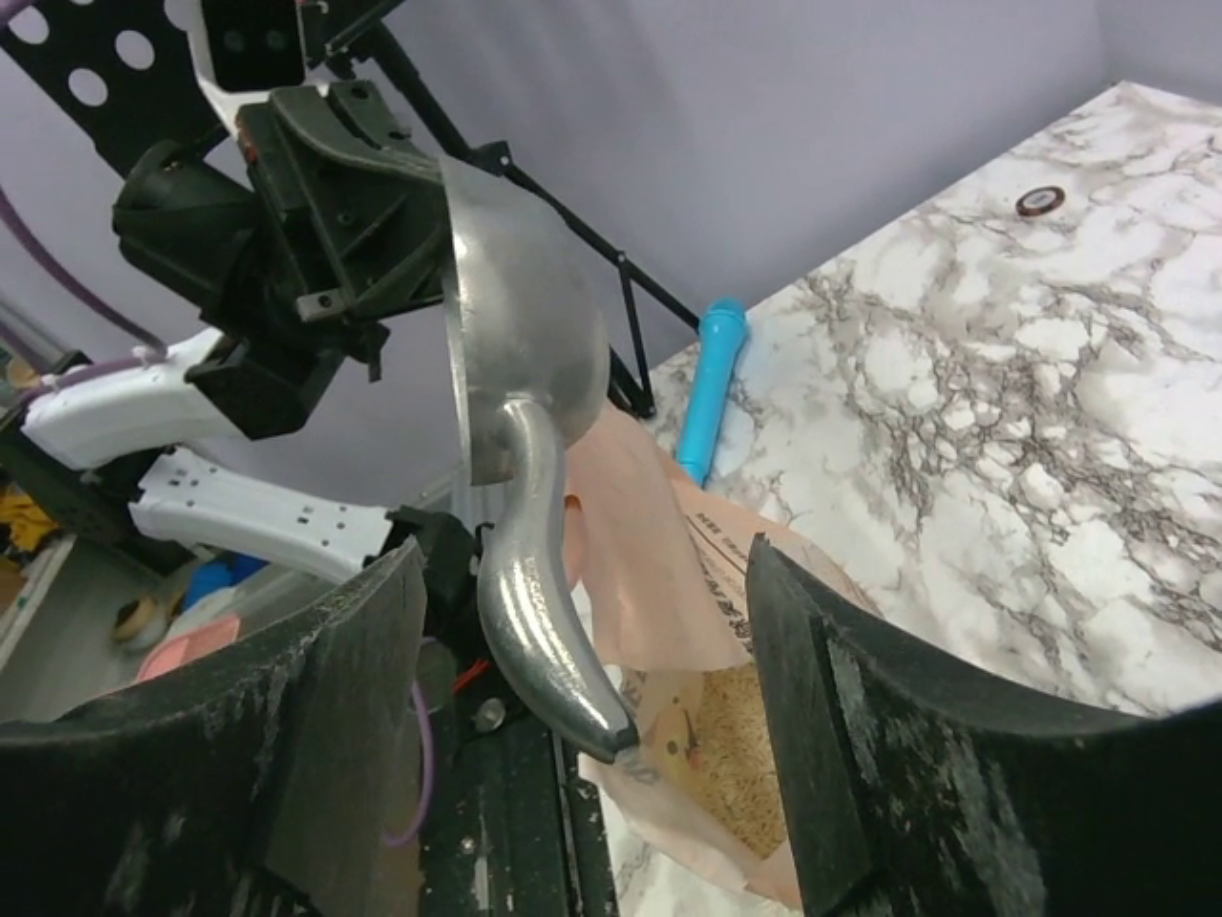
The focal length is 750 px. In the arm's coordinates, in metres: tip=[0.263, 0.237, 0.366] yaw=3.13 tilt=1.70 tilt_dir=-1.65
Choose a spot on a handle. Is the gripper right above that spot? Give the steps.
Handle: pixel (541, 648)
Going straight down, the gripper lands at: (585, 561)
Gap right in the picture ≈ -0.003 m
Gap up in the picture ≈ -0.025 m
Picture right, in the arm's axes = (cos(yaw), sin(yaw)) = (cos(3.13), sin(3.13)) = (-1.000, 0.012)
Picture up, in the arm's axes = (-sin(yaw), cos(yaw)) = (-0.012, -1.000)
Move = gap right × picture right + gap up × picture up = -0.003 × (-1.000, 0.012) + (-0.025) × (-0.012, -1.000) = (0.003, 0.025) m
Target = tip + move = (0.263, 0.237) + (0.003, 0.025) = (0.266, 0.262) m
Length of the move = √(0.003² + 0.025²) = 0.025 m
Lined up (within 0.02 m)? 0.025 ≥ 0.02, so no
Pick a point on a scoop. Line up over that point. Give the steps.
Scoop: pixel (524, 319)
Going straight down, the gripper lands at: (585, 561)
Gap right in the picture ≈ -0.007 m
Gap up in the picture ≈ 0.065 m
Picture right, in the arm's axes = (cos(yaw), sin(yaw)) = (cos(3.13), sin(3.13)) = (-1.000, 0.012)
Picture up, in the arm's axes = (-sin(yaw), cos(yaw)) = (-0.012, -1.000)
Move = gap right × picture right + gap up × picture up = -0.007 × (-1.000, 0.012) + 0.065 × (-0.012, -1.000) = (0.006, -0.065) m
Target = tip + move = (0.263, 0.237) + (0.006, -0.065) = (0.269, 0.172) m
Length of the move = √(0.006² + (-0.065)²) = 0.065 m
Lined up before moving (within 0.02 m)? 0.065 ≥ 0.02, so no
